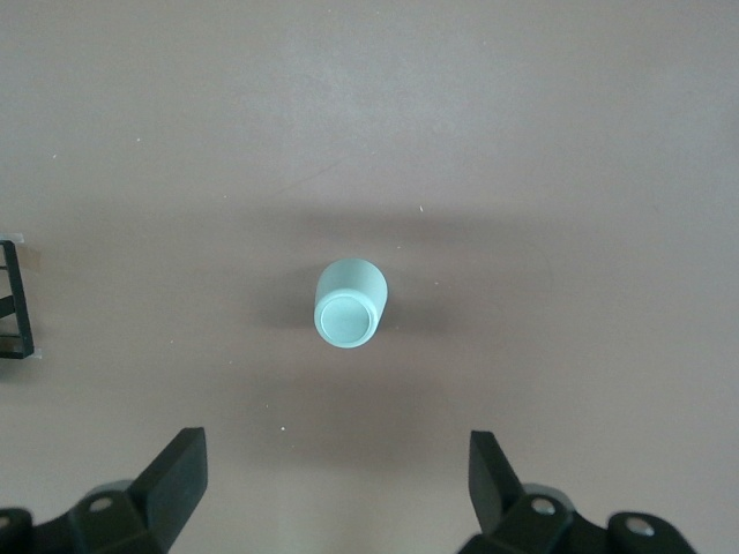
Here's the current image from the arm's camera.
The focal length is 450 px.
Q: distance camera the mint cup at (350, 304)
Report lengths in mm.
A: 389mm
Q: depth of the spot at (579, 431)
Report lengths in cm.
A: 51.5cm
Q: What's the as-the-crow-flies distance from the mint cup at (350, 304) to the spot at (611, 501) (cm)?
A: 42.7cm
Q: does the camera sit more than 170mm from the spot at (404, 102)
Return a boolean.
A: true
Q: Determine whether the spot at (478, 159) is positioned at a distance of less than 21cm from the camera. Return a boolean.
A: false
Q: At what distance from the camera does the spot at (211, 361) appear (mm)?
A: 502mm
